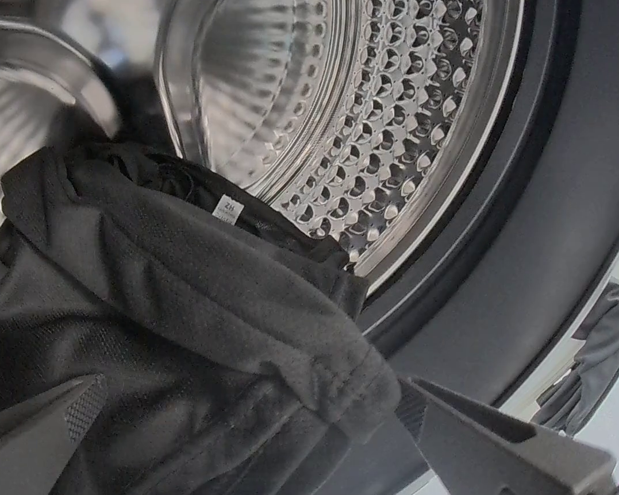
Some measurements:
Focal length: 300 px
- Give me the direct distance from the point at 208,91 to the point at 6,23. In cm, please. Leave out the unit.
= 18.1
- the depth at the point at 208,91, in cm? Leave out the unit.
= 24.1
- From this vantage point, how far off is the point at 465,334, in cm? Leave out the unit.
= 12.2
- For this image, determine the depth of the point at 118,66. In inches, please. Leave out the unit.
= 6.8
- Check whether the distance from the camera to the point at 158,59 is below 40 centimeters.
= Yes
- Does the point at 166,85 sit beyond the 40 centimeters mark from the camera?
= No
